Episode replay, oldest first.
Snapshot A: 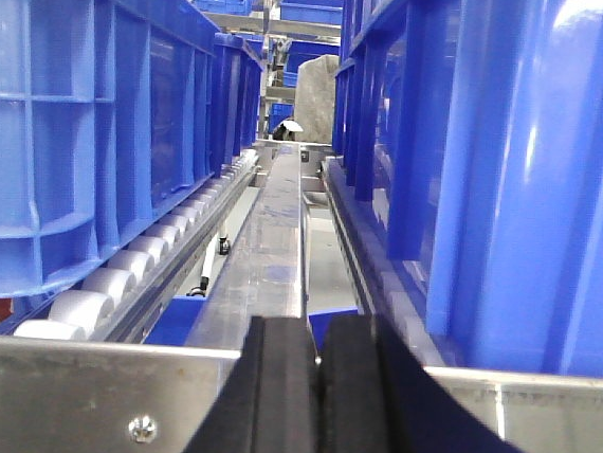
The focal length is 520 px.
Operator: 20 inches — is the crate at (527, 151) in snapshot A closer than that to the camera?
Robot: yes
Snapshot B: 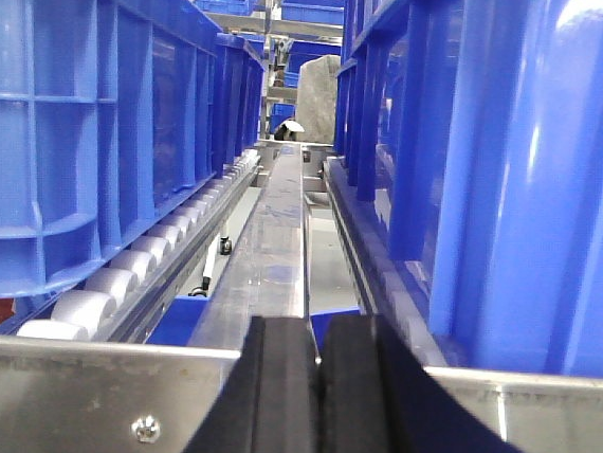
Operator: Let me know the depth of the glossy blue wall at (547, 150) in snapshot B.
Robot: Approximately 7.1 inches.
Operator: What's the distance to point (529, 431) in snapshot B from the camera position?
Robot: 7.3 inches or so.
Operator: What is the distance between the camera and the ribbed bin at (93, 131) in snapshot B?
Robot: 10.3 inches or so.
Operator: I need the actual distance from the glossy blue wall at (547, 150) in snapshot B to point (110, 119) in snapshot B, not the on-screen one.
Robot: My estimate is 8.5 inches.
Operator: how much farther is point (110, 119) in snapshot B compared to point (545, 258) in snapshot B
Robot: By about 3.6 inches.
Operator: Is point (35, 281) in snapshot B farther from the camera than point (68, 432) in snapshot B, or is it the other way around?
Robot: Point (35, 281) in snapshot B is deeper.
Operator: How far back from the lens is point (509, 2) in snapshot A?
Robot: Around 7.0 inches.
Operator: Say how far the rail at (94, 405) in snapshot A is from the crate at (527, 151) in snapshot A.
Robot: About 6.8 inches.
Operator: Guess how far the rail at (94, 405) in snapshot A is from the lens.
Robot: 7.3 inches from the camera.
